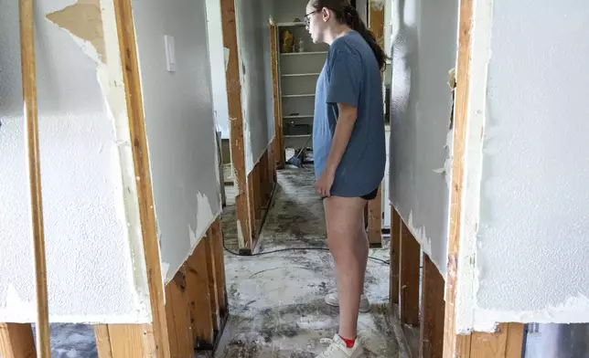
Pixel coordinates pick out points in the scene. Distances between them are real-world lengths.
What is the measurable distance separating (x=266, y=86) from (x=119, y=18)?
3.32 metres

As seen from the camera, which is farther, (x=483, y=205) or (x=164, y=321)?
(x=164, y=321)

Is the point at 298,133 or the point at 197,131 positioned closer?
the point at 197,131

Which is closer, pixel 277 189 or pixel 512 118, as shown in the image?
pixel 512 118

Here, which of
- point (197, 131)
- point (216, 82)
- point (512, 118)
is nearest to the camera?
point (512, 118)

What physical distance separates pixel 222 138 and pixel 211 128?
3.37 meters

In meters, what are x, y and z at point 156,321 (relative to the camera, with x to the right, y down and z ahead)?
(-0.35, 0.37, 1.08)

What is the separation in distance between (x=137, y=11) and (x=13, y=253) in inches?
26.8

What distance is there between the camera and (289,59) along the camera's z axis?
625 centimetres

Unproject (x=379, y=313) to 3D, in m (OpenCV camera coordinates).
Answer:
(0.42, 0.67, 2.09)

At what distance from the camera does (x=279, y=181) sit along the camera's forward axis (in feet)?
16.8

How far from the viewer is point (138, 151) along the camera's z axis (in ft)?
3.19

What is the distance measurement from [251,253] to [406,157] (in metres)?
1.61

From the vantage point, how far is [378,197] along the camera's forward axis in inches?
112

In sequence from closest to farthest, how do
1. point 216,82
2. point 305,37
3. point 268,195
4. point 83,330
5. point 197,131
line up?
point 197,131
point 83,330
point 268,195
point 216,82
point 305,37

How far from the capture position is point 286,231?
11.0 ft

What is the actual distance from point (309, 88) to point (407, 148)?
4.96 m

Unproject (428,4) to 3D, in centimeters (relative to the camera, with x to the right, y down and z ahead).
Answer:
(40, -52, 126)

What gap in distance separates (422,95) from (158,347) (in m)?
1.07

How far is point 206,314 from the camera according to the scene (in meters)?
1.82

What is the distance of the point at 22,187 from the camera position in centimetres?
101

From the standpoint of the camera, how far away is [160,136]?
46.1 inches

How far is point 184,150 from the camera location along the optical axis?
1.39 metres
